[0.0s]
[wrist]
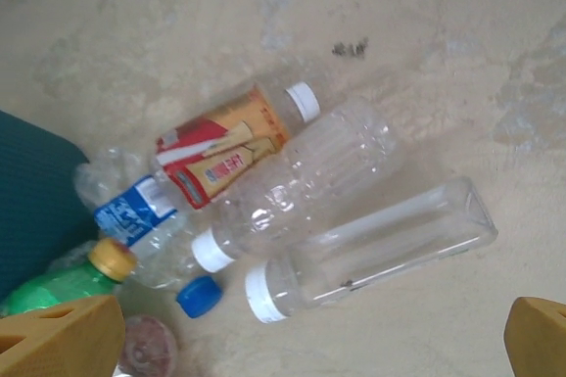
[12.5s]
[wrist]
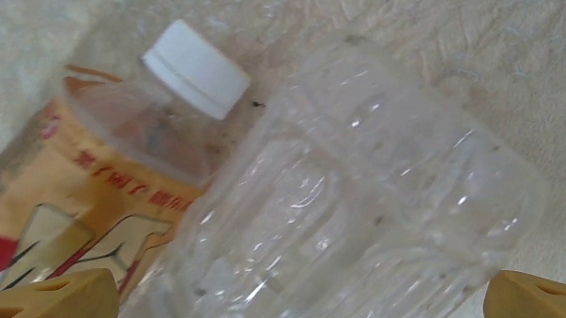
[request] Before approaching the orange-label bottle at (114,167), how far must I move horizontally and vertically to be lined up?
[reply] 4.8 centimetres to the left, 2.7 centimetres up
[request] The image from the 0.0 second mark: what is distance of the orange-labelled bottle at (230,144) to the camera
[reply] approximately 27.4 centimetres
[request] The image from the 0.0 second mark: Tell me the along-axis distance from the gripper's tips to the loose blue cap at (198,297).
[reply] approximately 14.6 centimetres
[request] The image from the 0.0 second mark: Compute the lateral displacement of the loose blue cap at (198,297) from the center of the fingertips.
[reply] 8.7 centimetres to the left
